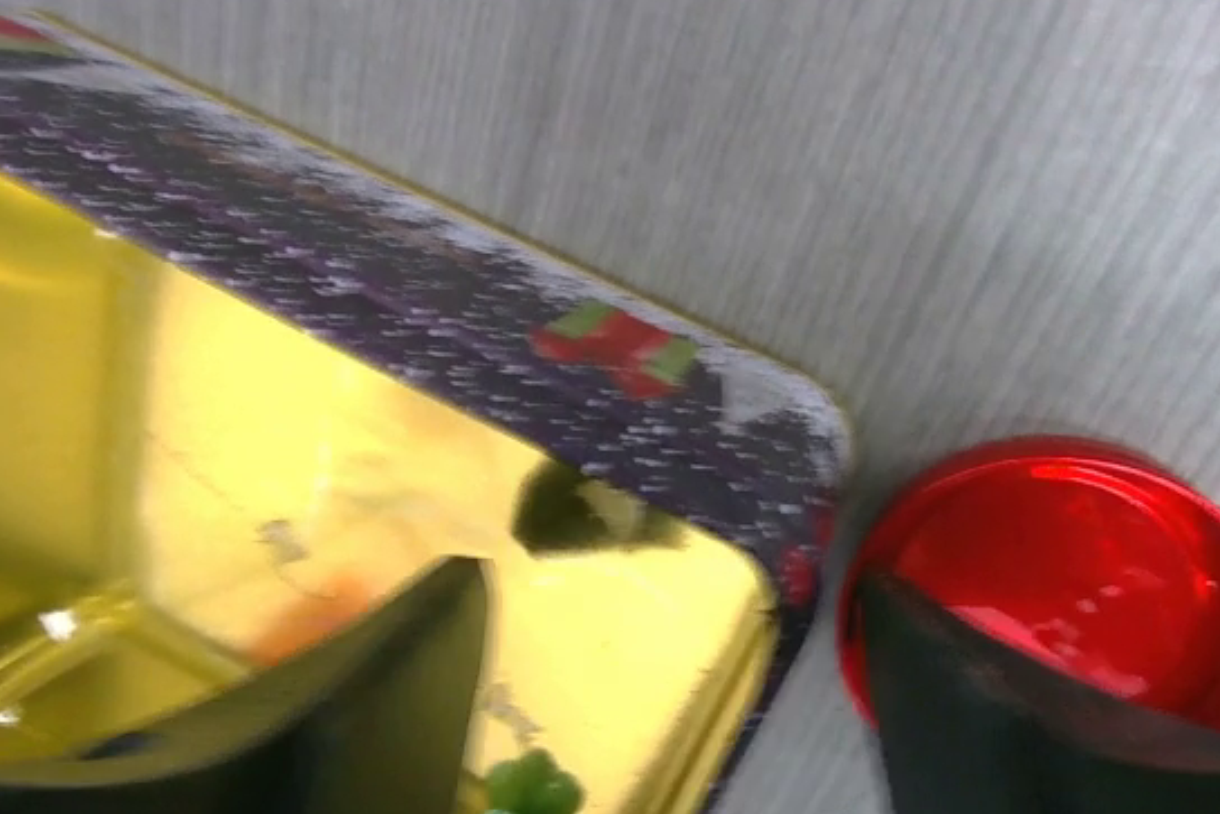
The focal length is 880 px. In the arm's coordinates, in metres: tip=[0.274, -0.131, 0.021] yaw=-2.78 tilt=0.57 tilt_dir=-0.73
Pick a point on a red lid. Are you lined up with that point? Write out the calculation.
Red lid: at (1061, 546)
Spot straight below the gripper: (687, 557)
Offset right in the image ≈ 0.061 m
Offset up in the image ≈ 0.010 m
Image right, in the arm's axes = (cos(yaw), sin(yaw)) = (cos(-2.78), sin(-2.78)) = (-0.935, -0.354)
Image up, in the arm's axes = (-sin(yaw), cos(yaw)) = (0.354, -0.935)
Move = offset right × image right + offset up × image up = 0.061 × (-0.935, -0.354) + 0.010 × (0.354, -0.935) = (-0.053, -0.031) m
Goal = tip + move = (0.274, -0.131) + (-0.053, -0.031) = (0.221, -0.162) m
Distance to move = √((-0.053)² + (-0.031)²) = 0.061 m
Lined up (within 0.02 m)? 0.061 ≥ 0.02, so no
